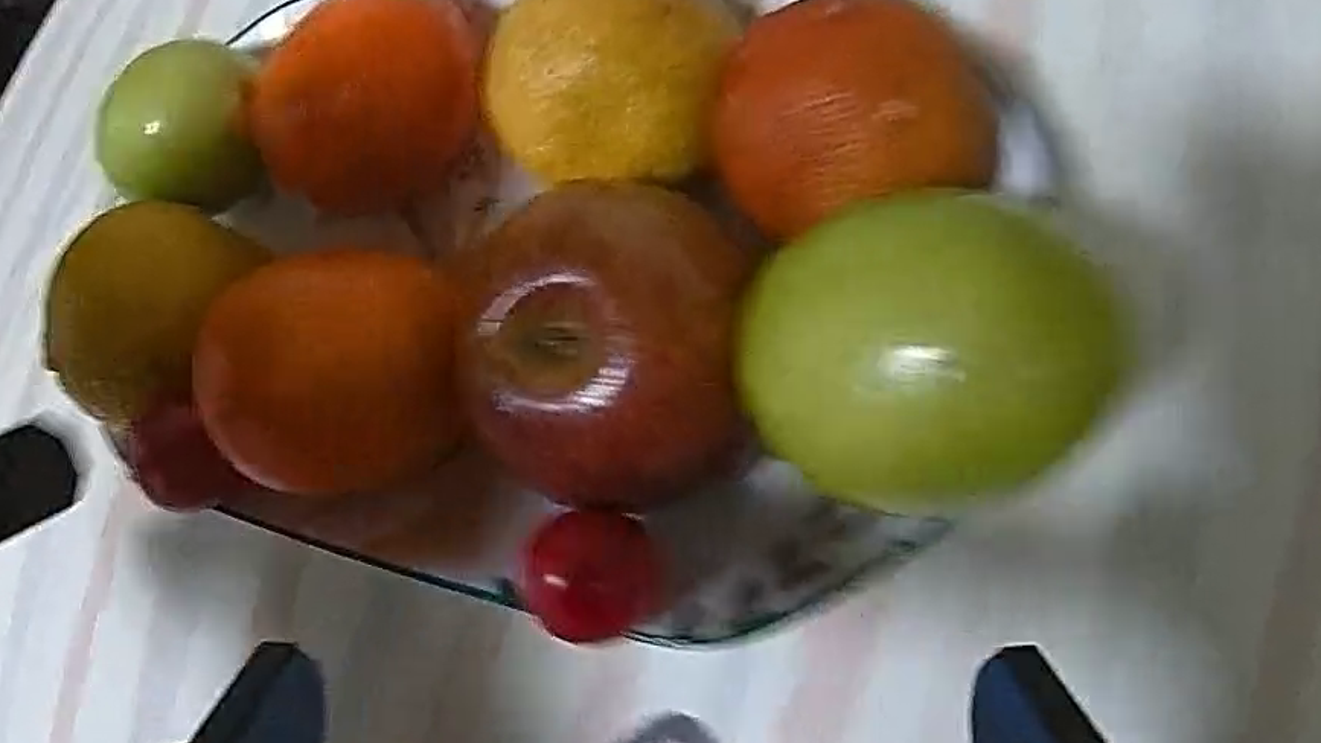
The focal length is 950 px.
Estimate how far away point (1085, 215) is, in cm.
19.7
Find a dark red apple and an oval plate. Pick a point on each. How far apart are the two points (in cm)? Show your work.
Dark red apple: at (594, 367), depth ≈ 15.7 cm
Oval plate: at (756, 547), depth ≈ 18.7 cm
Gap across the image ≈ 4.6 cm
Depth gap = 18.7 − 15.7 = 3.0 cm
Total distance = √(gap across the image² + depth gap²) = √(4.6² + 3.0²) = 5.5 cm
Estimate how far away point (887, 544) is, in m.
0.167
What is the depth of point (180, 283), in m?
0.216
